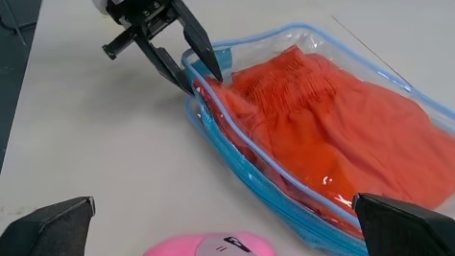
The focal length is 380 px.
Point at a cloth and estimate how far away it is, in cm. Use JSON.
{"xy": [347, 136], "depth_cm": 28.0}
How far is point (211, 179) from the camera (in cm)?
28.8
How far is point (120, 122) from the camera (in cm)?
33.0
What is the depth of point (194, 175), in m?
0.289
